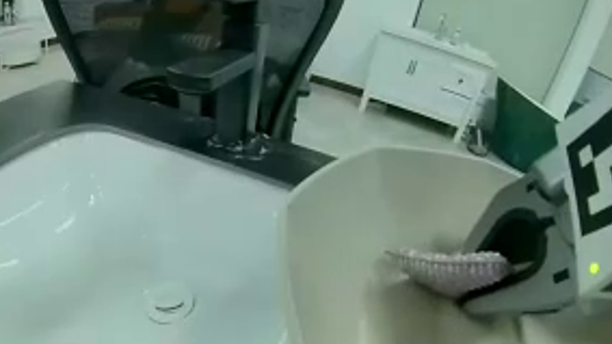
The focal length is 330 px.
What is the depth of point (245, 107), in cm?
35.4
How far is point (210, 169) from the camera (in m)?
0.366
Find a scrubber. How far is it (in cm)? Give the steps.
Location: (448, 269)
Edge pixels: (402, 273), (506, 276)
Apparent size = √((506 − 402)² + (276 − 273)²) = 104 px
Actual size ≈ 7.2 cm
Distance = focal length × actual size / apparent size = 330 × 7.2 / 104 = 22.8 cm
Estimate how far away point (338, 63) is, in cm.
319.7
